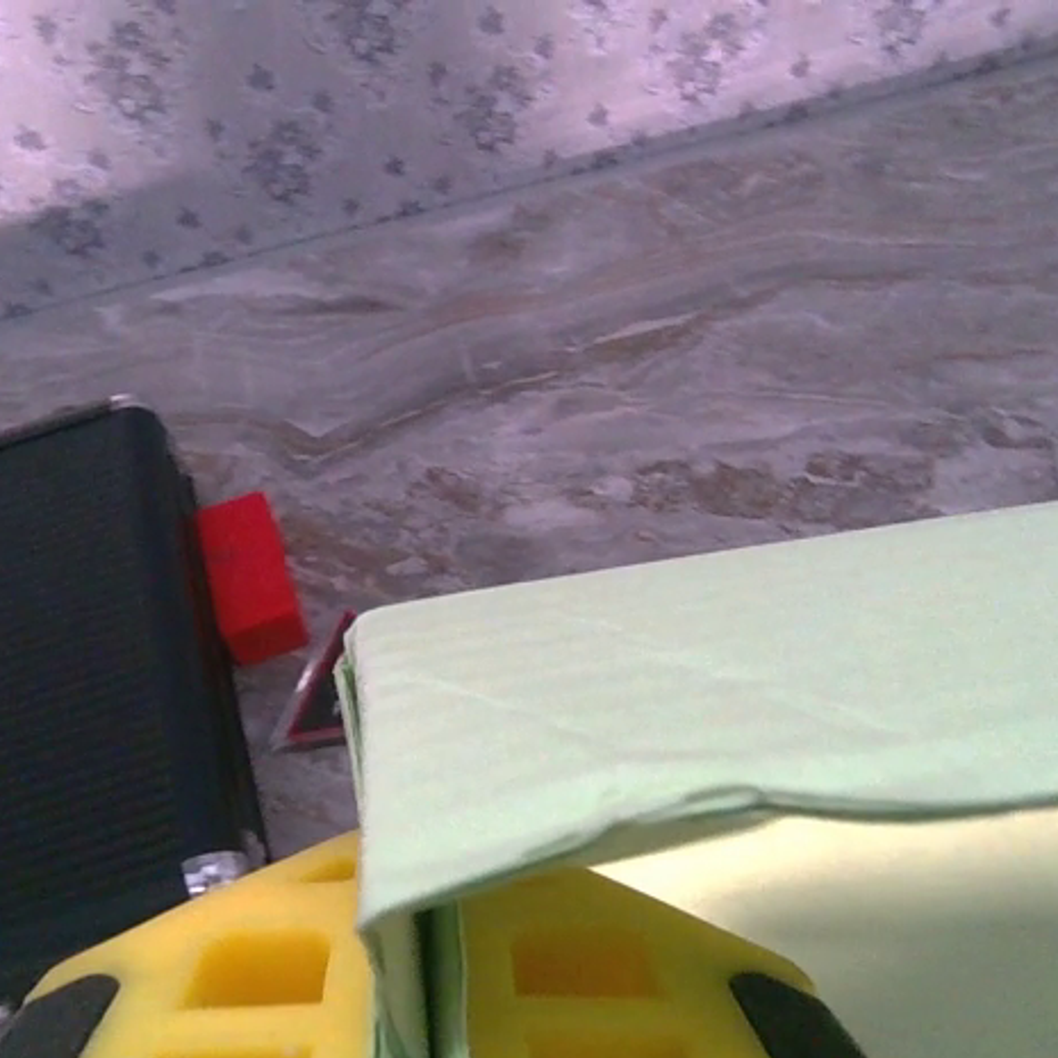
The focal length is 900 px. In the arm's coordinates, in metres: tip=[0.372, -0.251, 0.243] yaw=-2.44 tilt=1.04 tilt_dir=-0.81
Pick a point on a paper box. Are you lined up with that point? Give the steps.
Paper box: at (736, 685)
Where the gripper would land if lowered straight down: (417, 883)
Error right in the picture ≈ 0.028 m
Error up in the picture ≈ 0.007 m
Picture right, in the arm's axes = (cos(yaw), sin(yaw)) = (cos(-2.44), sin(-2.44)) = (-0.764, -0.645)
Picture up, in the arm's axes = (-sin(yaw), cos(yaw)) = (0.645, -0.764)
Move = error right * picture right + error up * picture up = 0.028 * (-0.764, -0.645) + 0.007 * (0.645, -0.764) = (-0.017, -0.023) m
Target = tip + move = (0.372, -0.251) + (-0.017, -0.023) = (0.355, -0.274) m
Length of the move = sqrt((-0.017)^2 + (-0.023)^2) = 0.029 m
Lined up (within 0.02 m)? 0.029 >= 0.02, so no
